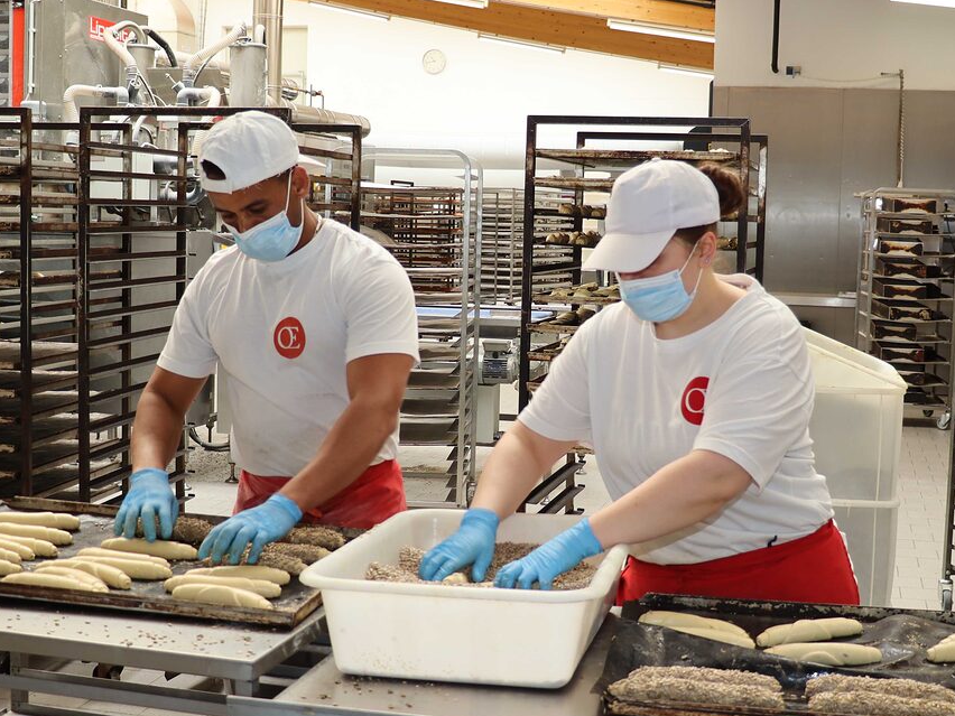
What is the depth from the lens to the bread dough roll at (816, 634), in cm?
187.8
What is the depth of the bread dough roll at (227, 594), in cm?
204.3
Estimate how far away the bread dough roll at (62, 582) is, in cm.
208.8
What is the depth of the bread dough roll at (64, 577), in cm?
211.4
